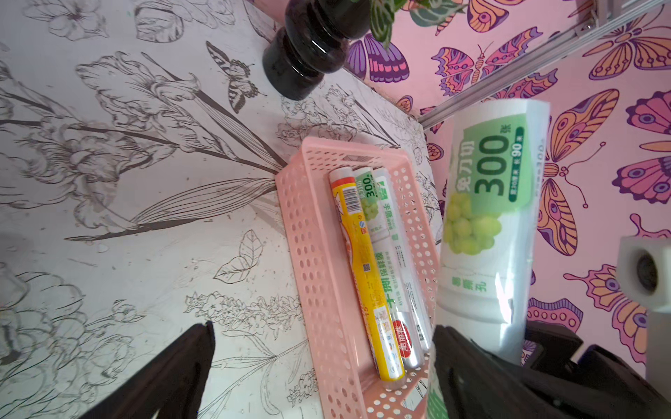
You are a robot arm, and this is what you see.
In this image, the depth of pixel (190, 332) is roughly 84 mm.
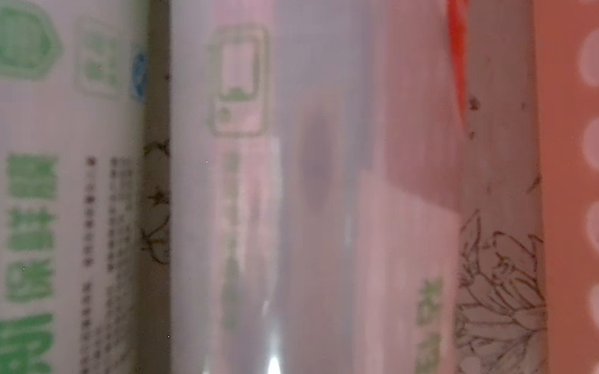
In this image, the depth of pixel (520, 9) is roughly 96 mm.
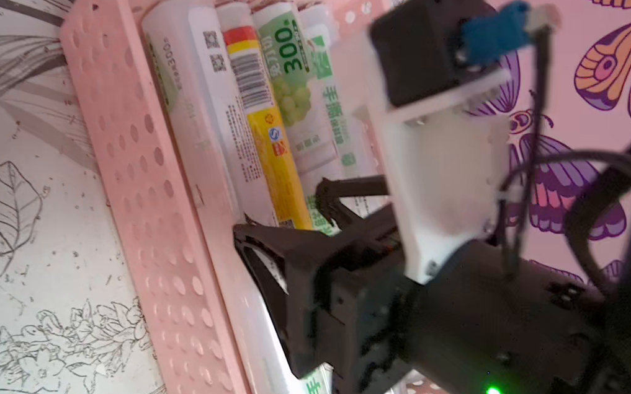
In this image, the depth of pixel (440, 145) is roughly 151 mm.
